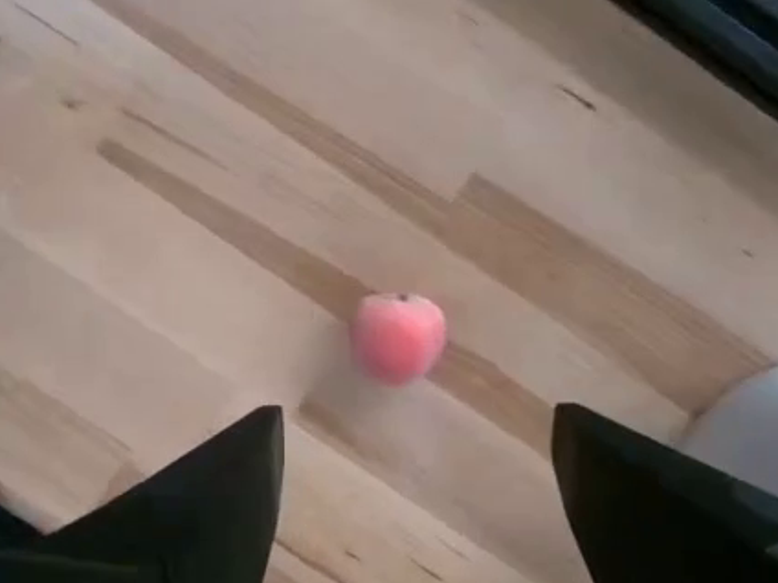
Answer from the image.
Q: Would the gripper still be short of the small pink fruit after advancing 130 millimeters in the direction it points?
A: No.
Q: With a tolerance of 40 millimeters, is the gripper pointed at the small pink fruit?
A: Yes.
